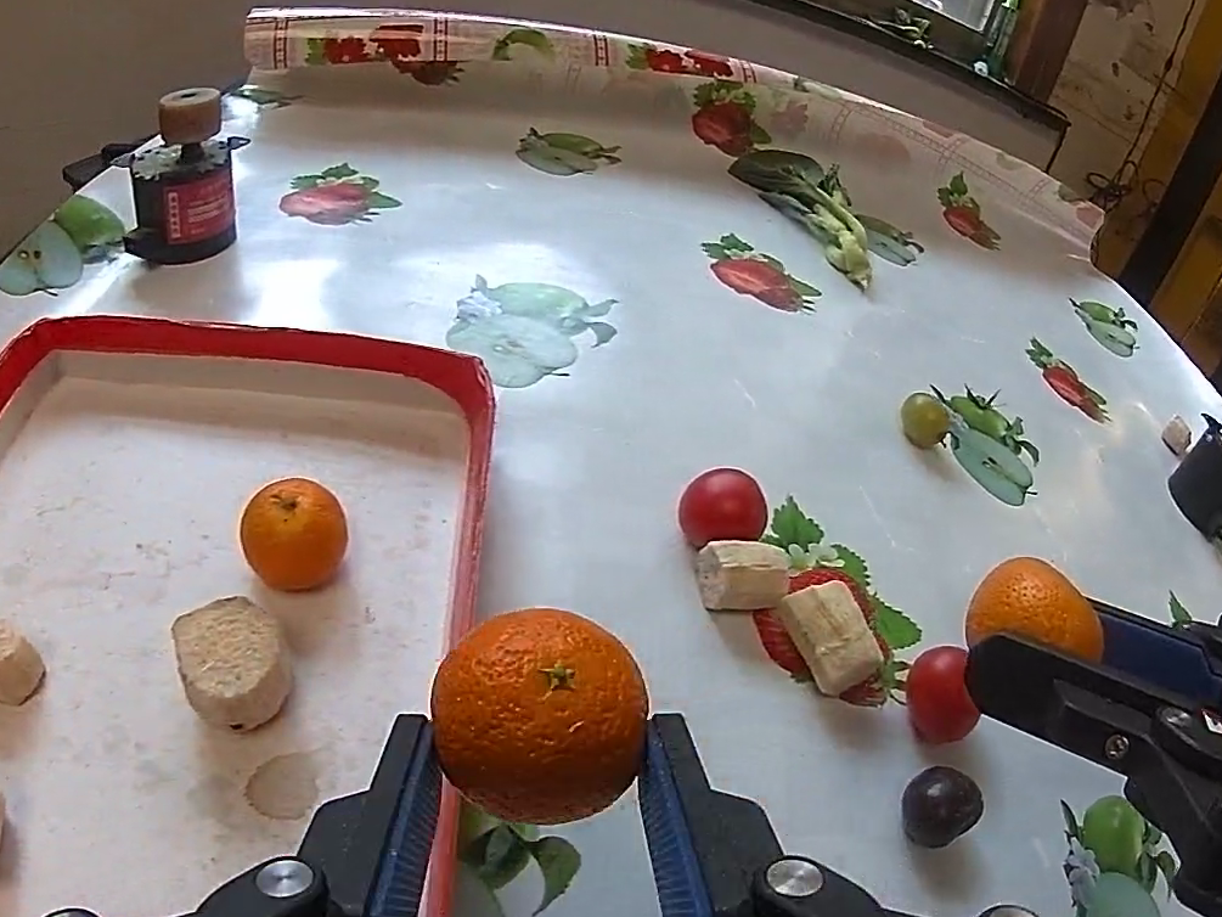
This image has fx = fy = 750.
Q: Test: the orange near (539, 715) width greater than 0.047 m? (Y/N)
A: N
